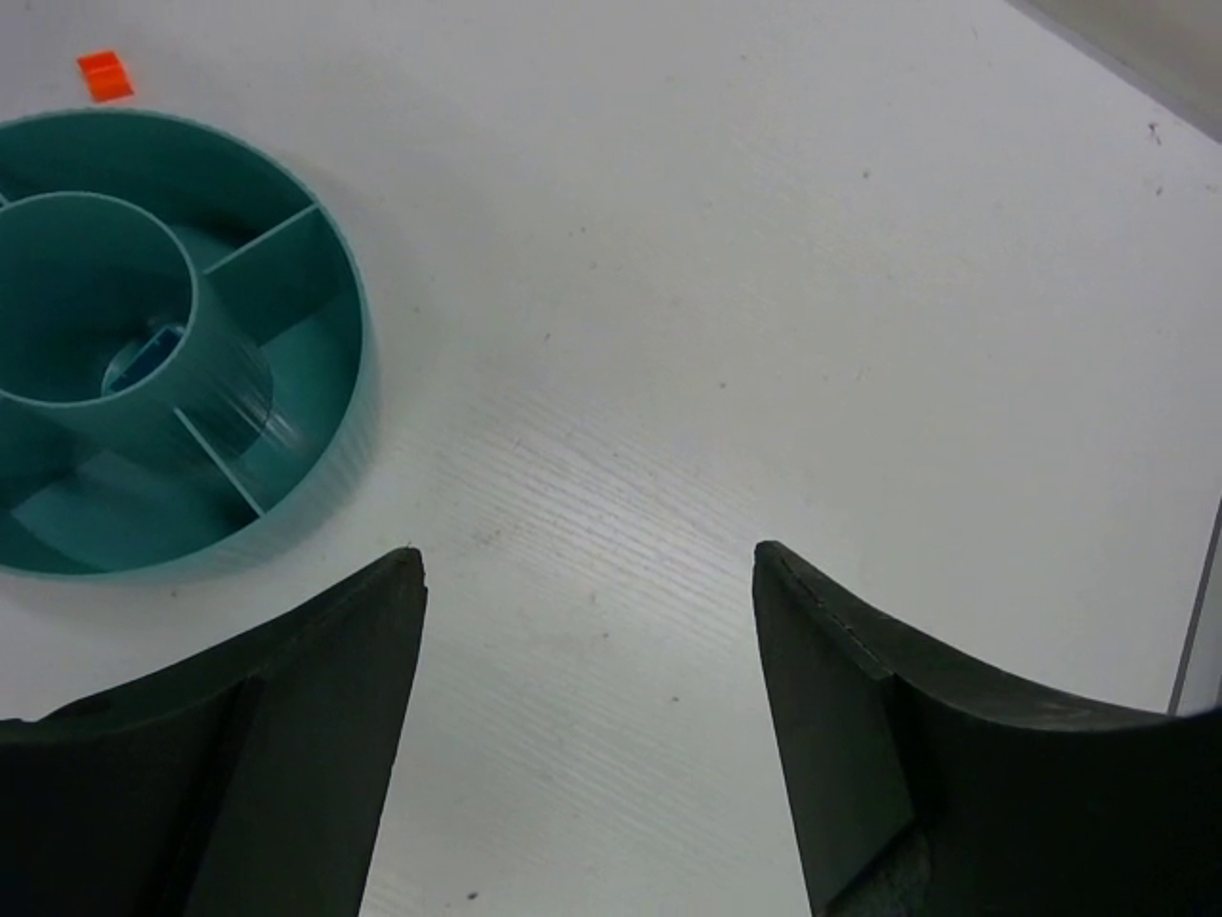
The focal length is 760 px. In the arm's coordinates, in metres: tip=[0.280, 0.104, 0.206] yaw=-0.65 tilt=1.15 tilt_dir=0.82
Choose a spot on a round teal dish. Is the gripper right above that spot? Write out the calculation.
Round teal dish: at (149, 383)
Spot straight below the gripper: (511, 620)
Offset right in the picture ≈ -0.108 m
Offset up in the picture ≈ 0.053 m
Picture right, in the arm's axes = (cos(yaw), sin(yaw)) = (cos(-0.65), sin(-0.65)) = (0.796, -0.605)
Picture up, in the arm's axes = (-sin(yaw), cos(yaw)) = (0.605, 0.796)
Move = offset right · picture right + offset up · picture up = -0.108 · (0.796, -0.605) + 0.053 · (0.605, 0.796) = (-0.054, 0.108) m
Target = tip + move = (0.280, 0.104) + (-0.054, 0.108) = (0.226, 0.212) m
Length of the move = √((-0.054)² + 0.108²) = 0.121 m
Lined up (within 0.02 m)? 0.121 ≥ 0.02, so no
